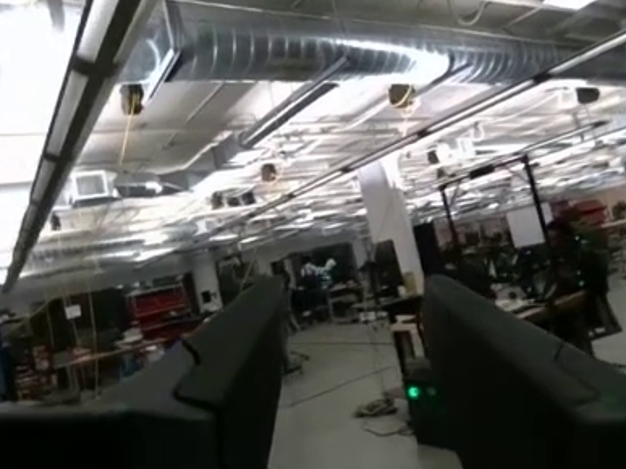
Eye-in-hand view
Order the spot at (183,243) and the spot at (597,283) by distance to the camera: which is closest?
spot at (597,283)

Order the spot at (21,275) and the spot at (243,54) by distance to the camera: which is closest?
spot at (243,54)

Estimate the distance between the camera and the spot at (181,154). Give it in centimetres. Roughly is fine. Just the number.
575

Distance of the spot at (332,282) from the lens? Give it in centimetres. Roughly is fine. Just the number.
593

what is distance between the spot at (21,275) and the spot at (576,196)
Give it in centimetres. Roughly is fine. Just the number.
575

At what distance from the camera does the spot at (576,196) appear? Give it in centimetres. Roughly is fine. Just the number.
539

